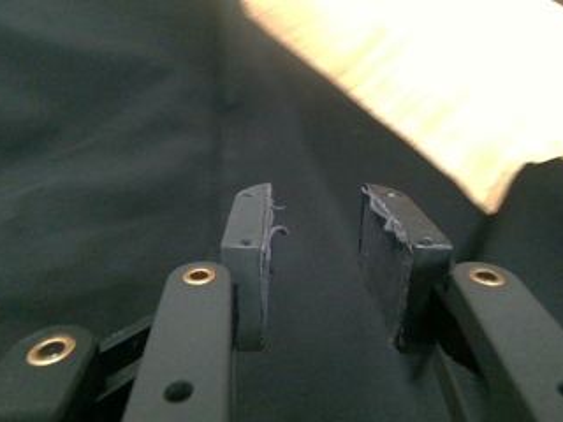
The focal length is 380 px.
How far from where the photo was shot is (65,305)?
0.565ft

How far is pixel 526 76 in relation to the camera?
0.962ft

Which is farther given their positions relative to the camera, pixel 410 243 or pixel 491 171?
pixel 491 171

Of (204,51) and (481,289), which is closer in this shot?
(481,289)

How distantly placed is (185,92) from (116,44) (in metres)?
0.048

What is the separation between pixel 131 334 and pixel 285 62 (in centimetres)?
22.0

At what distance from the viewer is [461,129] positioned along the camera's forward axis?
256 mm

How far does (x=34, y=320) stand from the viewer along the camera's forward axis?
0.166 meters

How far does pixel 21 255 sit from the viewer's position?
17.5cm

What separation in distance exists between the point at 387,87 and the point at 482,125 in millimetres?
71

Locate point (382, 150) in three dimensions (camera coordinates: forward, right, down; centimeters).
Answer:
(23.6, 6.2, -3.7)

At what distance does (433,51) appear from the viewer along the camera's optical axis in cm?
28.0

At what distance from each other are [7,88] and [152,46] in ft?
0.271

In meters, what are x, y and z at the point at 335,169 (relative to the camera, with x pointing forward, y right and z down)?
(0.225, 0.032, -0.024)

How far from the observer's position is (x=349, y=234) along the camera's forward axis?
208 millimetres

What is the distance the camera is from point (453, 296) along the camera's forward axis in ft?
0.236

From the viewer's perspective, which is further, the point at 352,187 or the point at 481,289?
the point at 352,187

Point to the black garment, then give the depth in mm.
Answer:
(85, 176), 198 mm
